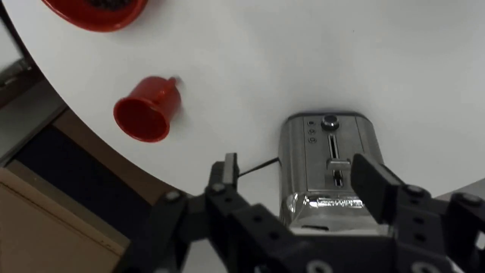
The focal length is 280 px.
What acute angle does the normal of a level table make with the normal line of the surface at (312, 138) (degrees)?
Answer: around 81 degrees
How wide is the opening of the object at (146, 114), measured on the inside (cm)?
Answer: around 8 centimetres
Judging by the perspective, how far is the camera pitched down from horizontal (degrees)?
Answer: around 49 degrees
